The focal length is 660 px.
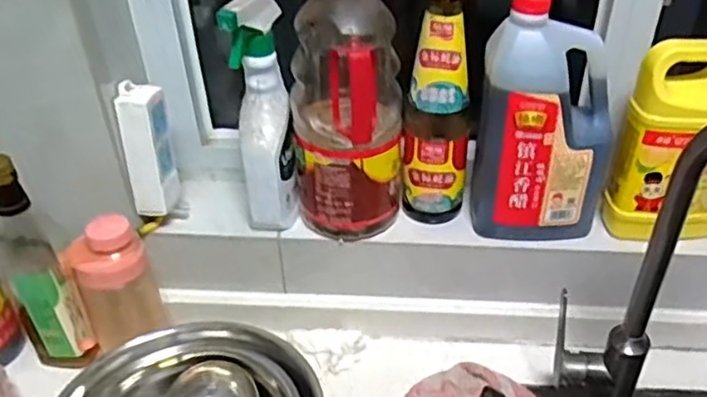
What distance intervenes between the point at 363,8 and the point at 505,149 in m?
0.192

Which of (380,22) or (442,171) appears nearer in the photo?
(380,22)

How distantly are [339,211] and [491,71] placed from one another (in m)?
0.212

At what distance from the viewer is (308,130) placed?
2.190 ft

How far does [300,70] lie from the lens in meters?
0.648

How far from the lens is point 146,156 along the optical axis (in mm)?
695

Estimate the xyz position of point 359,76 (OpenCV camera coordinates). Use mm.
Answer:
(8, -111, 620)

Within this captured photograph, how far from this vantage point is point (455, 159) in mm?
712

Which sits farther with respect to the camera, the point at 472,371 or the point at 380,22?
the point at 472,371

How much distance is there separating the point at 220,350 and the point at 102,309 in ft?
0.419

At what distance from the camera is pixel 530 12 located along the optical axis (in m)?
0.606

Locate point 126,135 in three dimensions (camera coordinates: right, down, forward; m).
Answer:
(-0.217, -0.060, 0.685)

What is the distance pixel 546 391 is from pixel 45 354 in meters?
0.552

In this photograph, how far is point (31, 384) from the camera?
751 millimetres

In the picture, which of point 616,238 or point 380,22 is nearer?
point 380,22

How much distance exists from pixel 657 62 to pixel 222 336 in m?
0.502

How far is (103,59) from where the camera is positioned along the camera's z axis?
0.737 metres

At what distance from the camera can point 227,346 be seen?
2.200 ft

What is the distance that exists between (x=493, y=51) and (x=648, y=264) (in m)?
0.248

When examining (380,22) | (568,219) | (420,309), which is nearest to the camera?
(380,22)

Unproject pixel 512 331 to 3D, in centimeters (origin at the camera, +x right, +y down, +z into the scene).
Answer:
(19.5, 16.3, 77.7)

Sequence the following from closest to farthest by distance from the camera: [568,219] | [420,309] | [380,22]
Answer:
[380,22] → [568,219] → [420,309]

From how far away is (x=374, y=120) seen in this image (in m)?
0.656
